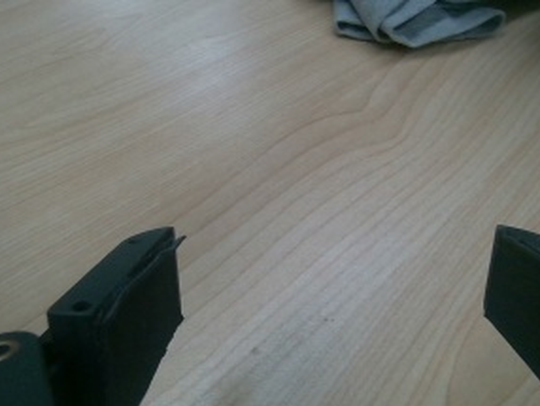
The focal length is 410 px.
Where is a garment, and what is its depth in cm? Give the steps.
Position in the image: (418, 21)
Edges: (335, 24), (501, 24)
Size in pixels = 501 - 335 = 166 px
True size ≈ 10.1 cm
Depth = focal length × true size / size in pixels = 410 × 10.1 / 166 = 24.9 cm
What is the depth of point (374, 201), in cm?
18.5
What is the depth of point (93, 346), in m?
0.063
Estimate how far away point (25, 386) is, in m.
0.054
